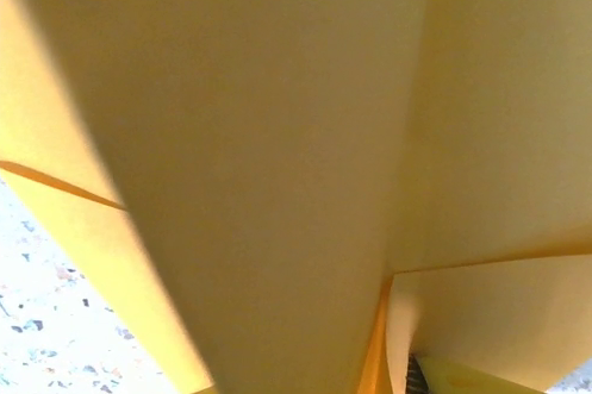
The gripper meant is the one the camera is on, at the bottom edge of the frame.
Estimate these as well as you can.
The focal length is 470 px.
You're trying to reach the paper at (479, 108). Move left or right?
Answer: Right, as far as I can tell.
